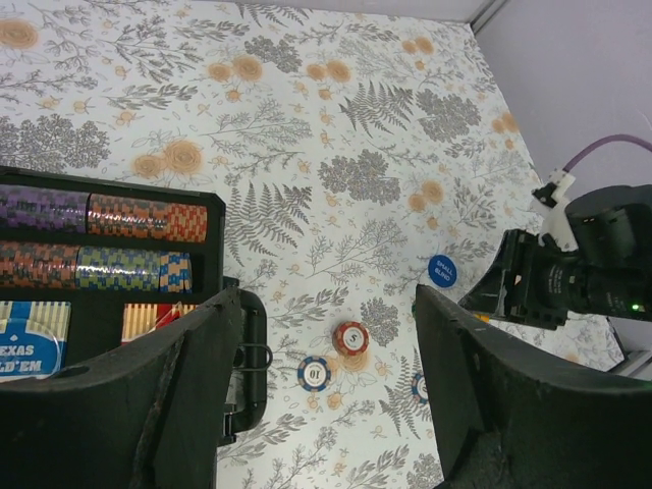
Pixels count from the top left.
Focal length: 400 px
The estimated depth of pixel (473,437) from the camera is 89 millimetres.
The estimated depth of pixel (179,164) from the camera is 471 millimetres.
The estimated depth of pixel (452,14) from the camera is 785 millimetres.
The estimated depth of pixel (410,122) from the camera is 651 millimetres.
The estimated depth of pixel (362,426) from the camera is 463 millimetres.
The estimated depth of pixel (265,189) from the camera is 506 millimetres.
